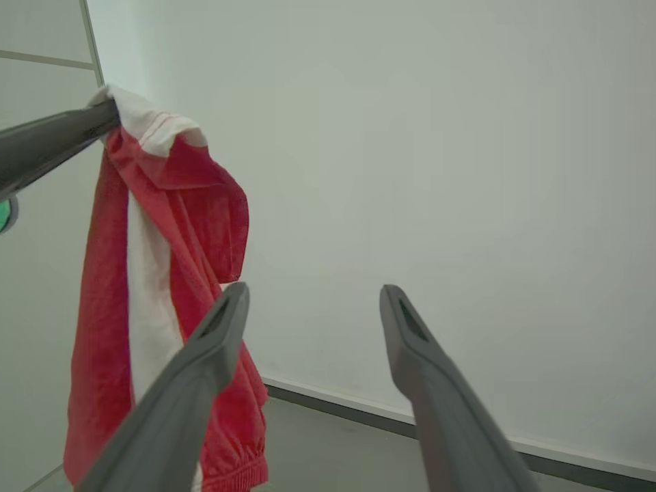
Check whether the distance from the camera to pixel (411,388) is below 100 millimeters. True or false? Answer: True
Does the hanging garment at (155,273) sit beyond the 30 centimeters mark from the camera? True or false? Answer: False
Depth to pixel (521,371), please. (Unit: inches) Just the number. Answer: 23.2
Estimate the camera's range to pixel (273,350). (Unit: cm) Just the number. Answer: 88.6
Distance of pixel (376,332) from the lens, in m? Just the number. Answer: 0.714
